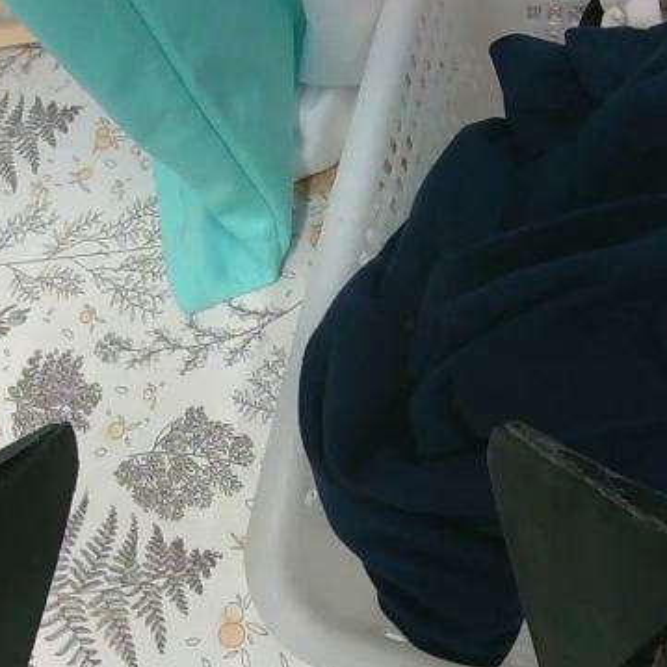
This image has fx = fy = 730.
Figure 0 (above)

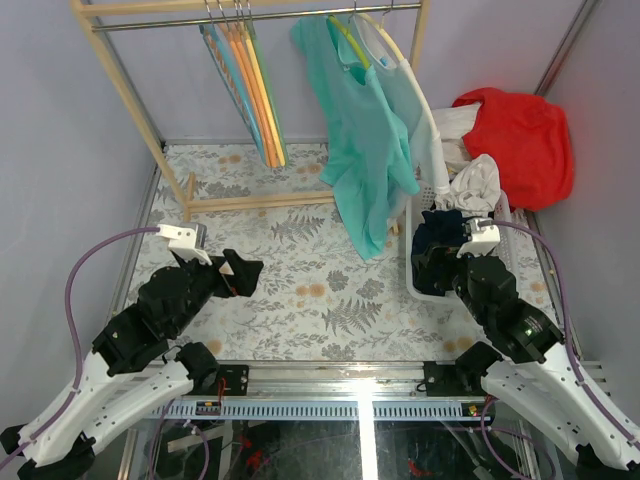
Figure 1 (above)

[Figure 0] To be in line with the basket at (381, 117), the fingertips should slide 3.8 centimeters right.
